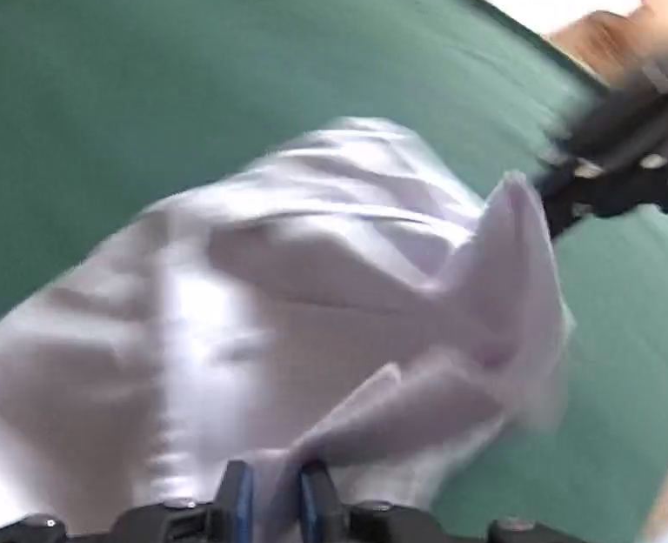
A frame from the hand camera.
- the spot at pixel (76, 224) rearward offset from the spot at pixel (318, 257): 7.3 centimeters
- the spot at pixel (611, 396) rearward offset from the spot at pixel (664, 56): 4.8 centimeters
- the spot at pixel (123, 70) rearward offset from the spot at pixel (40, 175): 6.3 centimeters
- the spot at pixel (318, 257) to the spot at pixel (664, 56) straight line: 18.2 centimeters
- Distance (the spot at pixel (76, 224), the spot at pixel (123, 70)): 12.3 centimeters
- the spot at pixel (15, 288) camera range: 24.7 centimeters
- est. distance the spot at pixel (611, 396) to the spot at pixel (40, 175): 29.9 centimeters
